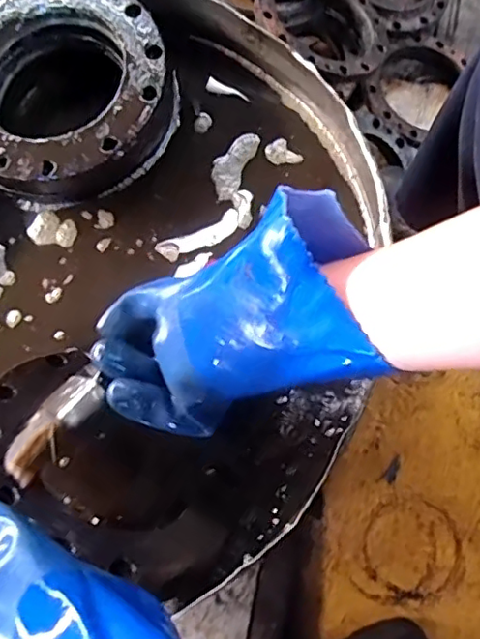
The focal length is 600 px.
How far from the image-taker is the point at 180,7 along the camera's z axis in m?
0.56

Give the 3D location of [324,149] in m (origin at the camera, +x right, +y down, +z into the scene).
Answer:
(0.077, -0.156, 0.533)

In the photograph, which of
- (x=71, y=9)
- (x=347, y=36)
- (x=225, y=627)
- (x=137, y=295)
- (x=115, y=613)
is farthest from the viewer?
(x=347, y=36)

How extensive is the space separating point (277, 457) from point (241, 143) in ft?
0.92

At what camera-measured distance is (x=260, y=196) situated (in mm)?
527

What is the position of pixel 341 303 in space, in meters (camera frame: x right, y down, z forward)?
(0.054, -0.009, 0.317)

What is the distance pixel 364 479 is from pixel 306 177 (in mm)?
428

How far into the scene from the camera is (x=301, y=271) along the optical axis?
319mm

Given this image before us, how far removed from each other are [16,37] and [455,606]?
2.571ft

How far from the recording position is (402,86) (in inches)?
35.90

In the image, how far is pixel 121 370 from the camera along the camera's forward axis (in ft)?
1.35

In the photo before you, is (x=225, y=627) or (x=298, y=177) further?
(x=225, y=627)

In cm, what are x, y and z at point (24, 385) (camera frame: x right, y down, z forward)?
(-15.7, 4.7, 45.5)

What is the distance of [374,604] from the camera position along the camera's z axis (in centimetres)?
74.2

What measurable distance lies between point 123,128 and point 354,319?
0.29 m

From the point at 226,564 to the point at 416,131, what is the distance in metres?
0.65

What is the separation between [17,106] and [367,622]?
27.50 inches

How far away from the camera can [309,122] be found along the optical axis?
0.54 m

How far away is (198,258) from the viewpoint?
52.1 centimetres

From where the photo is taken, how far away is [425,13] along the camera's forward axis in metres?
0.88

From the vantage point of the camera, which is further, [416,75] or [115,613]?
[416,75]

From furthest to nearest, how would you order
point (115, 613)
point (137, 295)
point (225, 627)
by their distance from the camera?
point (225, 627), point (137, 295), point (115, 613)
